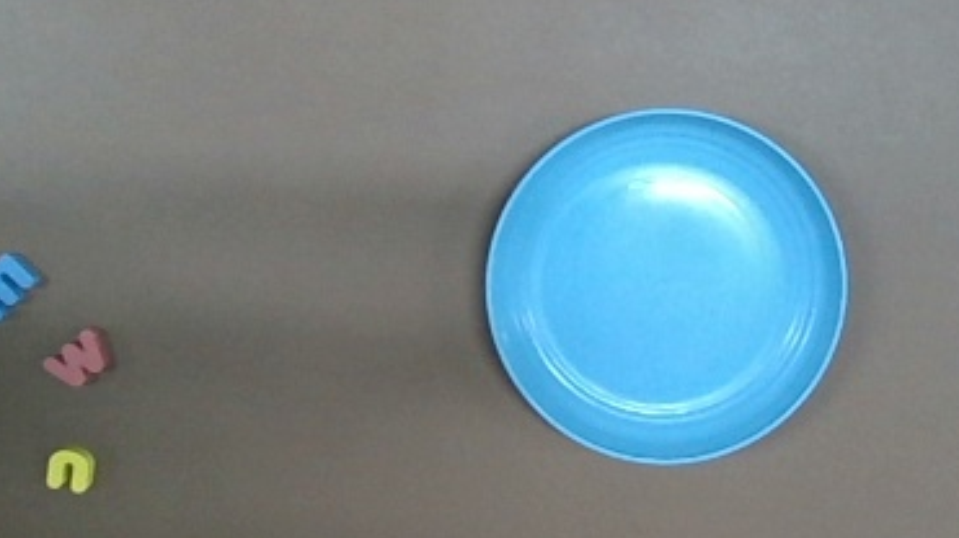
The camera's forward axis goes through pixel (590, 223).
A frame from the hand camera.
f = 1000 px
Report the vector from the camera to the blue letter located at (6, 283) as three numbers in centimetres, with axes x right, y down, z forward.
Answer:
-33.4, 3.4, 56.9
